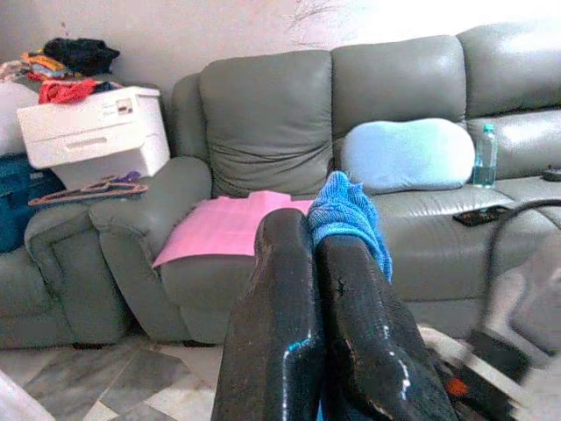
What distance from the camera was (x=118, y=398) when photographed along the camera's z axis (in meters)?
1.071

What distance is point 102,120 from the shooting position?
114.3 centimetres

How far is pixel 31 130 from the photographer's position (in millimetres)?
1117

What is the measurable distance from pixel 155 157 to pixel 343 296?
1.337 meters

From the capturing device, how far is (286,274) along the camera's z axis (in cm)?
6.6

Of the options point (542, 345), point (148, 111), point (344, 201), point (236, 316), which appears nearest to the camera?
point (236, 316)

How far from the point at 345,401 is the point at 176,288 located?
1.052 meters

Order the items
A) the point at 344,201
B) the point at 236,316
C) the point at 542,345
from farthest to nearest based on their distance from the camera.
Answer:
the point at 542,345, the point at 344,201, the point at 236,316

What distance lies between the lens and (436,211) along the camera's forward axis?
3.618ft

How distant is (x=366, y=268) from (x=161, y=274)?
106.2 cm

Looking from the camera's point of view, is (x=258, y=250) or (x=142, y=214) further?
(x=142, y=214)

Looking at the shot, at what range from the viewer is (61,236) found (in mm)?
1070

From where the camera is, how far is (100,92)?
116.4 cm

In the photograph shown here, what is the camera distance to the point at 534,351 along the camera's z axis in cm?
23.5

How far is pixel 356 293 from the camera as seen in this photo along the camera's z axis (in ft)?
0.206

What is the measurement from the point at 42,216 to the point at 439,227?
118.5 centimetres

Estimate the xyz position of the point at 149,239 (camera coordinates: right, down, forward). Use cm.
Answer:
(-38.3, 9.1, 102.8)

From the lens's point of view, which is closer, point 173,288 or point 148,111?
point 173,288

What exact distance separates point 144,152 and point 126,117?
0.403 ft

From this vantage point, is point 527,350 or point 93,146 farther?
point 93,146

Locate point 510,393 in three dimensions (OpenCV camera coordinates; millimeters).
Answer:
(149, 120, 227)

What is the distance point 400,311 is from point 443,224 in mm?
1070

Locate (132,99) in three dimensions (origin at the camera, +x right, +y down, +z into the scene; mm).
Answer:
(-481, -353, 1144)
